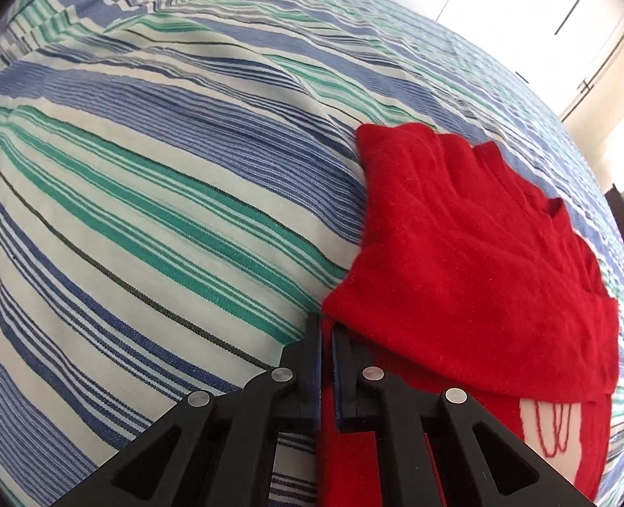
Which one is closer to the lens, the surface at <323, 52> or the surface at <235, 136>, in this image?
The surface at <235, 136>
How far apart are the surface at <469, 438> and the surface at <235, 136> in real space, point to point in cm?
Roughly 17.0 cm
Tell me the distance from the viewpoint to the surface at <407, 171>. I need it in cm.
Roughly 13.6 cm
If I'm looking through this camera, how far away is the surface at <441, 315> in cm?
Roughly 10.7 cm
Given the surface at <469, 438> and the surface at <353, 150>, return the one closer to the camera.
The surface at <469, 438>
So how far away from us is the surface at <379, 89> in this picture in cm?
Roughly 22.0 cm
